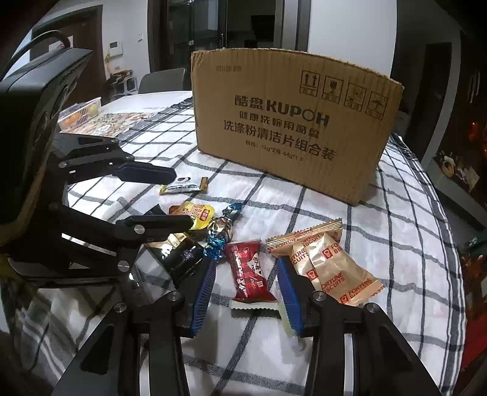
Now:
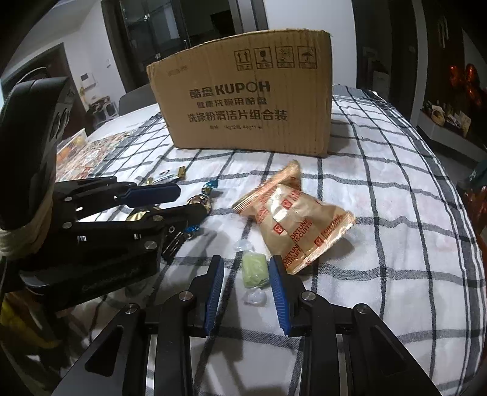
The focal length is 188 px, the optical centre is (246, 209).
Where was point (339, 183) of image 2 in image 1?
[365, 238]
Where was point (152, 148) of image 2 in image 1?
[170, 142]
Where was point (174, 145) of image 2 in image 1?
[197, 147]
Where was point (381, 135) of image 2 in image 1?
[404, 190]
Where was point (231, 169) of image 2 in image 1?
[260, 195]
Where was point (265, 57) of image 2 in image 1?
[334, 90]
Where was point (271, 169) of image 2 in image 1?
[302, 207]
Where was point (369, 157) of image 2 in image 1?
[393, 213]
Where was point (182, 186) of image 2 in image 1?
[201, 202]
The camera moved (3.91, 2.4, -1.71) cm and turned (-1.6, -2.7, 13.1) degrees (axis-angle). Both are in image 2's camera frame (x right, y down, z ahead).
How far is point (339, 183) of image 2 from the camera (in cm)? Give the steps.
Match in image 1: (365, 238)
Lens distortion: too large to triangulate
Depth by eye ≈ 18.2 cm
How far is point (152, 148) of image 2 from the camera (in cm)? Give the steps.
Match in image 1: (170, 142)
Lens distortion: too large to triangulate
Depth by eye ≈ 32.4 cm
